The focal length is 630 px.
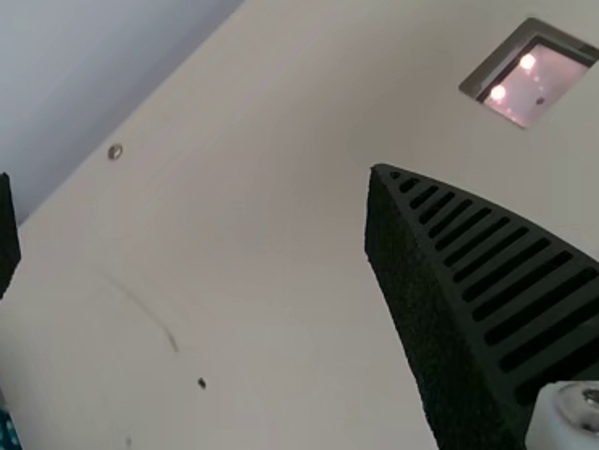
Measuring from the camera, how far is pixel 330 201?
15.73 inches

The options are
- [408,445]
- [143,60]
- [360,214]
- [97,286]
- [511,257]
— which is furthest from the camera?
[143,60]

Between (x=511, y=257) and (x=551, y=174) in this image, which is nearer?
(x=511, y=257)

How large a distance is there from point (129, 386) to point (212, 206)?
0.13 meters

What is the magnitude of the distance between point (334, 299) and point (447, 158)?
107 mm

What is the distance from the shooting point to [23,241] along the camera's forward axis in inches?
19.54

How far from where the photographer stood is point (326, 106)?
43.1cm

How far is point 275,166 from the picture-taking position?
428mm

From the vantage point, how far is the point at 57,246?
478mm

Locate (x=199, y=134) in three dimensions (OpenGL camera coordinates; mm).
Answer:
(-76, 69, -467)

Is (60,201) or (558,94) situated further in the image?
(60,201)

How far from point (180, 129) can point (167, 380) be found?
19.1 cm

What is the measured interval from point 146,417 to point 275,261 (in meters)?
0.12

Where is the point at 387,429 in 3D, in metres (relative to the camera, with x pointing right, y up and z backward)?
(0.044, -0.104, -0.332)

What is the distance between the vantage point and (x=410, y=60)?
16.51 inches

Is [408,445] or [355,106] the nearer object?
[408,445]

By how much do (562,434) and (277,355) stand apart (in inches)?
12.16

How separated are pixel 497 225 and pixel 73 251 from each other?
1.364ft

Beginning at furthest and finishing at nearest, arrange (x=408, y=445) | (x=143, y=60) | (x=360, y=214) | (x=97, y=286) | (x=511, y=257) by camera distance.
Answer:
1. (x=143, y=60)
2. (x=97, y=286)
3. (x=360, y=214)
4. (x=408, y=445)
5. (x=511, y=257)

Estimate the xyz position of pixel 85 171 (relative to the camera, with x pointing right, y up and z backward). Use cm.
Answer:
(-17.7, 4.4, -50.2)

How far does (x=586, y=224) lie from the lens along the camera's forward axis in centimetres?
33.4

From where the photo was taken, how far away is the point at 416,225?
113 millimetres

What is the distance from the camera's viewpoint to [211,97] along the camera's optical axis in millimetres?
479
